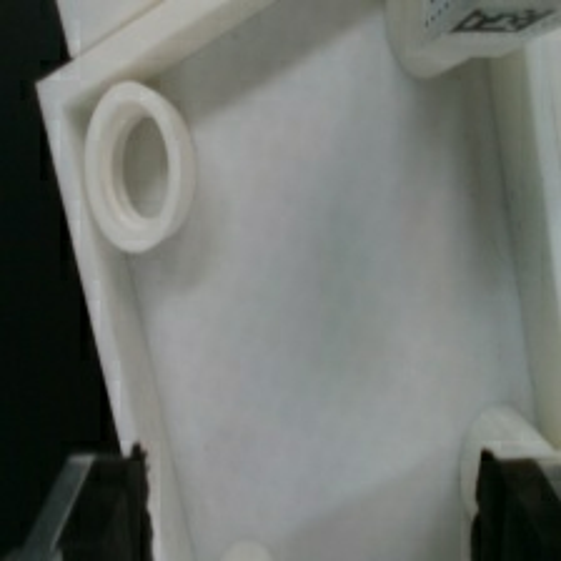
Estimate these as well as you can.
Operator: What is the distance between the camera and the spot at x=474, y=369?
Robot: 16.8 centimeters
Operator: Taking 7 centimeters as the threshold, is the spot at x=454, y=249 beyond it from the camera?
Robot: Yes
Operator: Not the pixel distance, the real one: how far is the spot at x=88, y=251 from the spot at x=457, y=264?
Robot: 14.2 centimeters
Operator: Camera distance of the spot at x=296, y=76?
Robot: 15.7 centimeters
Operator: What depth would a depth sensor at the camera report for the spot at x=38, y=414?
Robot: 17.3 centimeters
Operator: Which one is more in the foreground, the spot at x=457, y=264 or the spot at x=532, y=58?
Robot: The spot at x=532, y=58
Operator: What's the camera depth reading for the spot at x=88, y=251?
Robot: 14.1 centimeters
